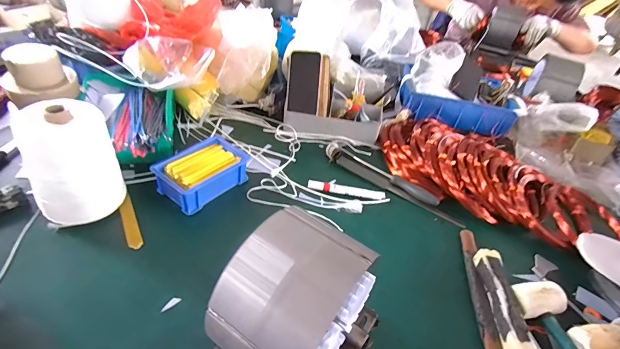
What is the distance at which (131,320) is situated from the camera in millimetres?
433

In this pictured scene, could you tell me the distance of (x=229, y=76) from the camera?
77.9 centimetres

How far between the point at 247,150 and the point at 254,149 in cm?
1.6

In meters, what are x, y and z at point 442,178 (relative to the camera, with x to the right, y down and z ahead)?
(0.270, 0.009, 0.702)

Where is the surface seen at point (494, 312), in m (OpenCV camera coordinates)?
(0.258, 0.194, 0.483)

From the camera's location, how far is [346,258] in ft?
1.00

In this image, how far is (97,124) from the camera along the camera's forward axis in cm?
50.2

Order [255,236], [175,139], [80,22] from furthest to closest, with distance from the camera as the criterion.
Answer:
1. [80,22]
2. [175,139]
3. [255,236]

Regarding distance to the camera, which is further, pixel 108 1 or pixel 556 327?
pixel 108 1

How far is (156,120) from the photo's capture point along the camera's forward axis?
64.0cm

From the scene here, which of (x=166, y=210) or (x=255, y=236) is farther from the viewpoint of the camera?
(x=166, y=210)

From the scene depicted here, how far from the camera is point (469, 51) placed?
137.4cm

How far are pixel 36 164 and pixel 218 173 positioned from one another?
24.7cm

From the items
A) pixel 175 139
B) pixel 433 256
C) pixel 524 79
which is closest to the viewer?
pixel 433 256

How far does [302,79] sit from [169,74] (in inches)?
10.91

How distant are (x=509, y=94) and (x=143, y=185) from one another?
36.25 inches

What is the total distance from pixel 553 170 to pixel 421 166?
0.33 metres

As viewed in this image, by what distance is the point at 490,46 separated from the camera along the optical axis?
1.36 metres

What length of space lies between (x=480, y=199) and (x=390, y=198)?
181mm

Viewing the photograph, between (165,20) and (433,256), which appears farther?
(165,20)

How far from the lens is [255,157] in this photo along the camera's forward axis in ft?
2.36

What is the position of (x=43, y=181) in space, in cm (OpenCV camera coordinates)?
(-36.9, 1.0, 48.2)

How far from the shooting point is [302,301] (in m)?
0.29
